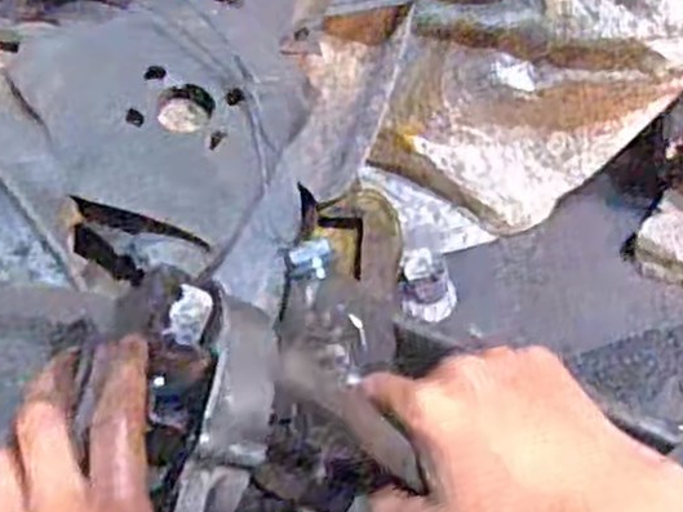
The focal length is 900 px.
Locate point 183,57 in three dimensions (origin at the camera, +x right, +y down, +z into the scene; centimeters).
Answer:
(-15.4, -20.3, 93.4)

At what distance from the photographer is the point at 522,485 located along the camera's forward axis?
33.6 cm

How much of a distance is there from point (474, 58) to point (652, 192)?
31.1 centimetres

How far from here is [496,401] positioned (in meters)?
0.356

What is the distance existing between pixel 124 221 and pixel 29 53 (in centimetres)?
18.9

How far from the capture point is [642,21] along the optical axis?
706 mm

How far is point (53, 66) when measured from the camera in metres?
0.925

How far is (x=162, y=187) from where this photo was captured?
92.7 cm

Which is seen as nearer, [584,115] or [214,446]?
[214,446]

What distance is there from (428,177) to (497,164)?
116mm

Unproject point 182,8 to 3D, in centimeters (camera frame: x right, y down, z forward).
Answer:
(-15.6, -25.3, 93.3)

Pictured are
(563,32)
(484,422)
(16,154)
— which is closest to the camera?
(484,422)

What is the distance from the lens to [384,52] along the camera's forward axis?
102.3 cm

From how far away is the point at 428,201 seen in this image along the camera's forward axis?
1077 millimetres

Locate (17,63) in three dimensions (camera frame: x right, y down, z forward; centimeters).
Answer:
(-30.5, -19.0, 92.7)

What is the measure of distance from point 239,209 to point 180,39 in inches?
7.18

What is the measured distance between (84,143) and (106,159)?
0.025 meters

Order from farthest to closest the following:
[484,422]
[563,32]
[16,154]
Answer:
[16,154] → [563,32] → [484,422]

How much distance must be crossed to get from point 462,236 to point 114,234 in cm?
39.3

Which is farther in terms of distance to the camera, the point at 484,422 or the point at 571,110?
the point at 571,110

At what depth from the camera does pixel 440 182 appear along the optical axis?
1.085 m

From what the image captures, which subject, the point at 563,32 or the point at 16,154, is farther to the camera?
the point at 16,154

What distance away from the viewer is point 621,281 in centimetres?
107.0
